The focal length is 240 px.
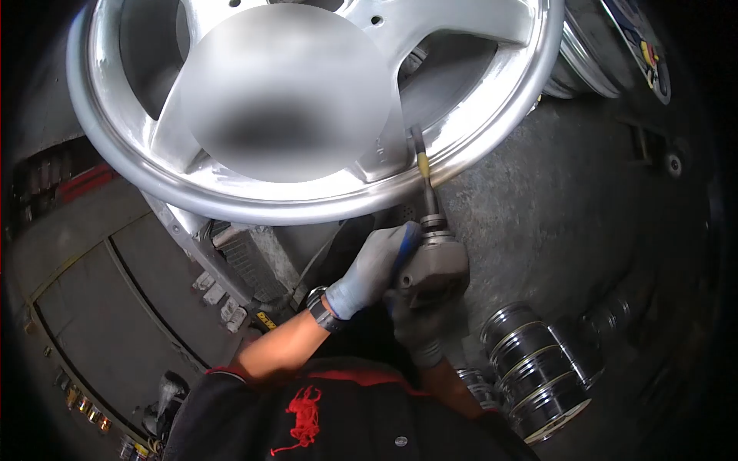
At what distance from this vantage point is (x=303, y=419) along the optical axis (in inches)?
6.89

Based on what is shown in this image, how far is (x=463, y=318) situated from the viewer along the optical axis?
4.354 ft

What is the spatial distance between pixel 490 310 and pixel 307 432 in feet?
4.903

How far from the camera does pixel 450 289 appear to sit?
263 mm

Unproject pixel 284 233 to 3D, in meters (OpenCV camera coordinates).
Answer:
(-0.409, -0.013, 1.179)

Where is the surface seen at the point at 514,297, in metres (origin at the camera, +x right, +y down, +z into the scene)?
(0.986, 0.407, 1.273)

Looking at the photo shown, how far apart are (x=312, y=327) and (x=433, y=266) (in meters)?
0.170

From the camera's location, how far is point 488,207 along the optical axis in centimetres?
108.9

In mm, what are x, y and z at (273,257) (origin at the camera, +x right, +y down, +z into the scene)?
(-496, 123, 1229)

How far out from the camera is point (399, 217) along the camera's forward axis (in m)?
1.108

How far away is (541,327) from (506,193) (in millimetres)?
947

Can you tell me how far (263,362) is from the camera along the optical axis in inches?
10.27

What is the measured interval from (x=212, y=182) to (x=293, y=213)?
0.355 feet

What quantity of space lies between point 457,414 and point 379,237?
288 mm

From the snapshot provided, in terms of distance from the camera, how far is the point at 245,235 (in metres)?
1.193

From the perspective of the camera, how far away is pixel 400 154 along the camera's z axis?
257mm

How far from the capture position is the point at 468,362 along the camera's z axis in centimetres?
147.3
